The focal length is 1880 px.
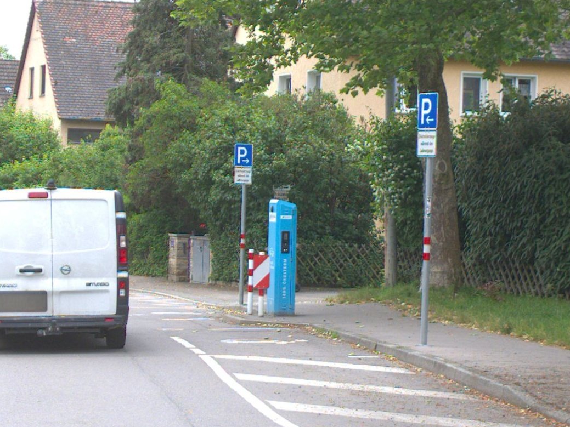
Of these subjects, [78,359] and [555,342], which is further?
[555,342]

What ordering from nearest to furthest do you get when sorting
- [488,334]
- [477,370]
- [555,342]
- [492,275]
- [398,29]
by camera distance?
[477,370] < [555,342] < [488,334] < [398,29] < [492,275]

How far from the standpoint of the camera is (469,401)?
17084 millimetres

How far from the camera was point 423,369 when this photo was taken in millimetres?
20671

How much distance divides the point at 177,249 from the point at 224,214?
490 centimetres

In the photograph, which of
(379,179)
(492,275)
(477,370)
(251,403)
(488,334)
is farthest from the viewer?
(379,179)

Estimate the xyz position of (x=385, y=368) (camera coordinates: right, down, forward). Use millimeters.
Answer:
(1090, 1683, 20533)

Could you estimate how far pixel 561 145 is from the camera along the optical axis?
31.3 m

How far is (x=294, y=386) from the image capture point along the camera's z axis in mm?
18284

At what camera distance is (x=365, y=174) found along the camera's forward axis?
4231 cm

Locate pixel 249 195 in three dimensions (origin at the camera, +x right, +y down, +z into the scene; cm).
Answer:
(-81, -40, 4255)

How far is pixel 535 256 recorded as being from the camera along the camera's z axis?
32236 mm

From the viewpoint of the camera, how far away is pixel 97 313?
21.4 m

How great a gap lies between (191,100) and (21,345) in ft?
75.3

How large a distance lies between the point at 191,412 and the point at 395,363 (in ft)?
19.9

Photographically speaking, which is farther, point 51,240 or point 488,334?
point 488,334

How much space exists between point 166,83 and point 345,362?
2759 cm

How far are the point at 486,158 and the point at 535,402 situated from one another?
1725cm

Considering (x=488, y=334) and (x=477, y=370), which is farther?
(x=488, y=334)

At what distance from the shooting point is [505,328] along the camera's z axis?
83.0 feet

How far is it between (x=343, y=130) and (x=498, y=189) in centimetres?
1047

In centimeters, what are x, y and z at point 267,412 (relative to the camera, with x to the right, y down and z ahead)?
(-14, 165, 1570)

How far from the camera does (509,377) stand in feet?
59.4
